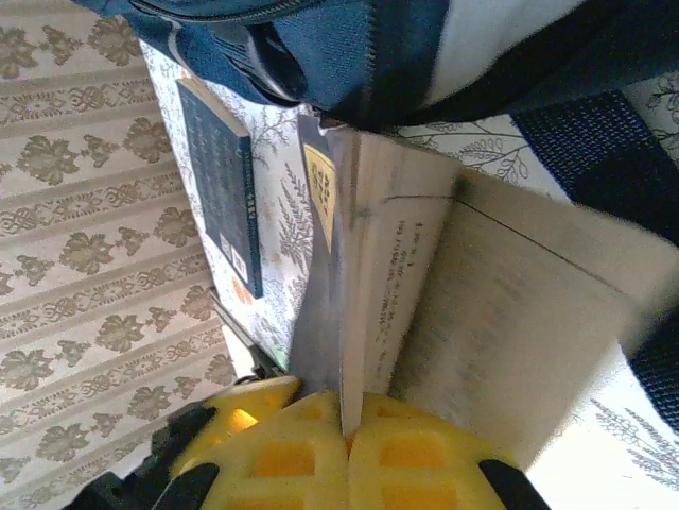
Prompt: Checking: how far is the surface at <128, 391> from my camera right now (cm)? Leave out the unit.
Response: 69.5

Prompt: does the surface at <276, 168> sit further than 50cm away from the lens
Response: No

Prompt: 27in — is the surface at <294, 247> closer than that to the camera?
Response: Yes

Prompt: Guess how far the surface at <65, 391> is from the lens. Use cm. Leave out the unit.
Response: 64.4

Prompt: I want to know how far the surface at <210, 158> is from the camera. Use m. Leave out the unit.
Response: 0.382

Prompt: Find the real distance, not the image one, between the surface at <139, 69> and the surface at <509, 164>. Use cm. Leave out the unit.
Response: 64.7

